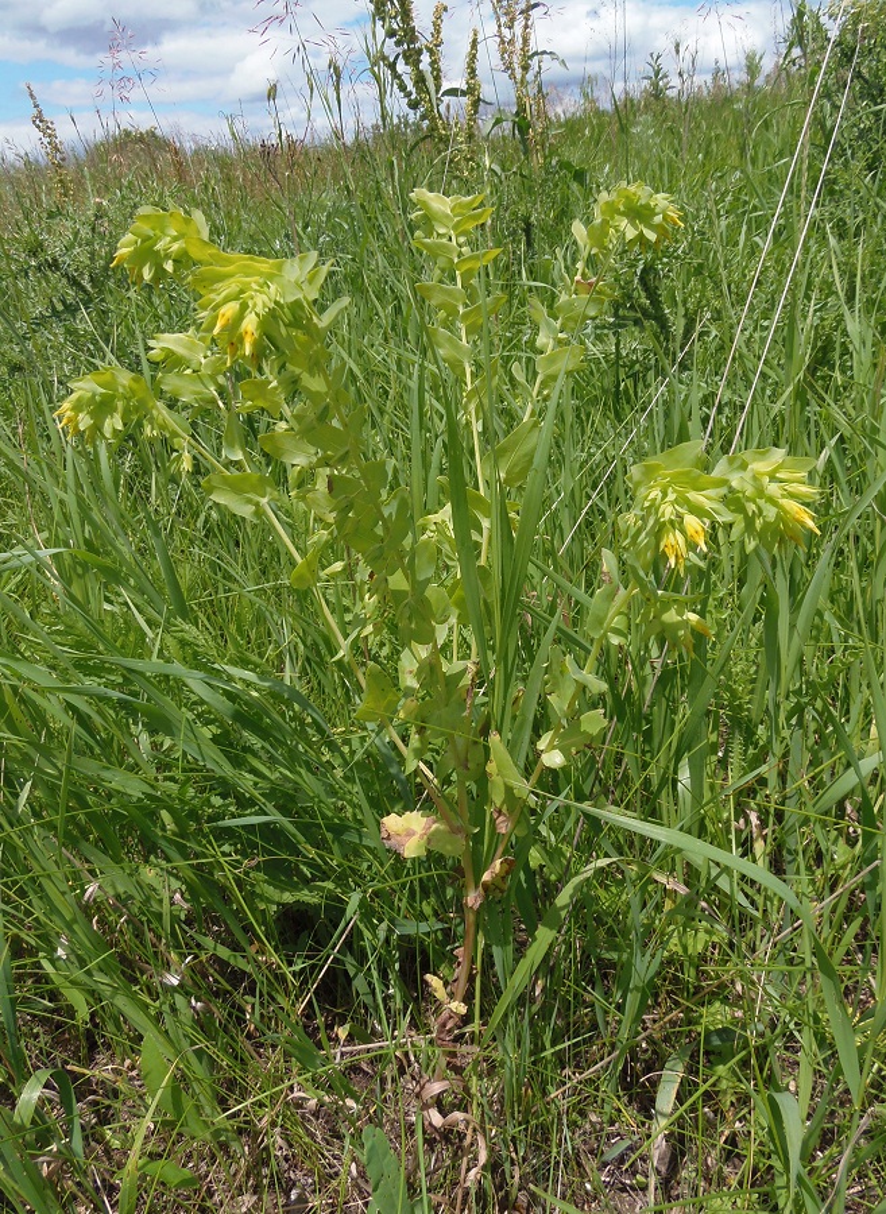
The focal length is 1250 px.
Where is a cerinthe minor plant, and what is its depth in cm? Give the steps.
Position in the image: (463, 548)
Endpoints: (200, 217), (591, 750)
Apparent size = sqrt((591 - 200)^2 + (750 - 217)^2) = 661 px
Actual size ≈ 34.0 cm
Distance = focal length * actual size / apparent size = 1250 * 34.0 / 661 = 64.3 cm
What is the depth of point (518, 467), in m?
0.647
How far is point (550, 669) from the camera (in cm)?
65.0
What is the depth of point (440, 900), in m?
0.731
